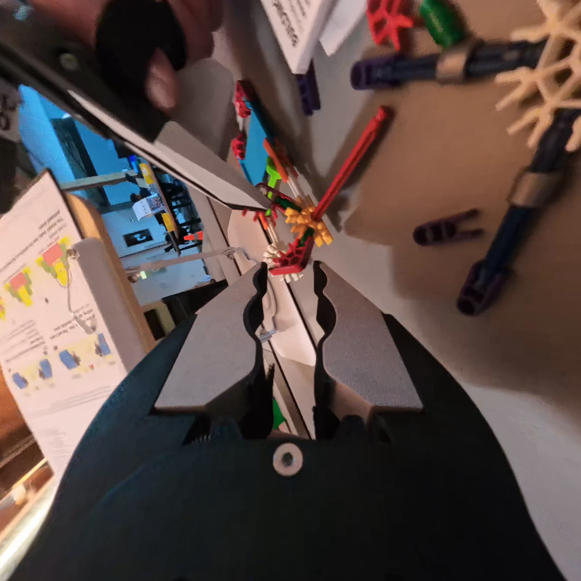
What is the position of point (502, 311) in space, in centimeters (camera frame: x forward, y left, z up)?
(9.4, -8.2, -0.8)

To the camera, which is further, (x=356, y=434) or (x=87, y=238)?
(x=87, y=238)

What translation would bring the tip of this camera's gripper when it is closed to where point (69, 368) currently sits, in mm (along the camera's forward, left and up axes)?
(146, 270, -110)

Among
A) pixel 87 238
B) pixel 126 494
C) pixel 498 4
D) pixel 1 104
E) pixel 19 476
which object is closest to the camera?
pixel 126 494

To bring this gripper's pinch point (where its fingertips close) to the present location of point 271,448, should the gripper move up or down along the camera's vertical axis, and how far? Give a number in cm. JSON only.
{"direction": "down", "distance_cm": 4.8}

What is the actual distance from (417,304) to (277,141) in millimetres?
145

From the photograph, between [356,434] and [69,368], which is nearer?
[356,434]

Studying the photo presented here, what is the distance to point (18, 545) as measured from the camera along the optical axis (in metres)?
1.727

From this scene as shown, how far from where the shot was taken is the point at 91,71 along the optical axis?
0.328 ft

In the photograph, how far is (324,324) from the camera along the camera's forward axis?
109 millimetres

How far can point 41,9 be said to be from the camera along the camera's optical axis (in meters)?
0.098

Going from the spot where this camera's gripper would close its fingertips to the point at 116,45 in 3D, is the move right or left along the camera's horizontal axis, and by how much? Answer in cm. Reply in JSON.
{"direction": "left", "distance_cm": 7.3}

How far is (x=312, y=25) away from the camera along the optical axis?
97 mm

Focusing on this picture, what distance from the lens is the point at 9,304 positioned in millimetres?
316

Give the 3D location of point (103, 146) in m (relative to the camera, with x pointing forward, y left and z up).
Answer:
(4.513, 3.470, 2.664)

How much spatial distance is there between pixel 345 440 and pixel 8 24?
0.603 feet

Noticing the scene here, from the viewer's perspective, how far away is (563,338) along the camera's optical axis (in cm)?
8.1

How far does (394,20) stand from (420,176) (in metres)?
0.052

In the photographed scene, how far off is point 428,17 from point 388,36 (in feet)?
0.059

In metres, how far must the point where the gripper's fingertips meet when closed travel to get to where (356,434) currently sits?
0.108

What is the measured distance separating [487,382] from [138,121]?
19.9 centimetres

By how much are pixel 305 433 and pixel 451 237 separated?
49.4 centimetres

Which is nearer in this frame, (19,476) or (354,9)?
(354,9)

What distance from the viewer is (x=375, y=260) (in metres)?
0.142

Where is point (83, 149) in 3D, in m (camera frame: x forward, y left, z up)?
(4.583, 3.889, 2.660)

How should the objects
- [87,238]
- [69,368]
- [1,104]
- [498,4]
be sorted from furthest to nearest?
[69,368], [87,238], [1,104], [498,4]

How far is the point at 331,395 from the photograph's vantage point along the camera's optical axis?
70mm
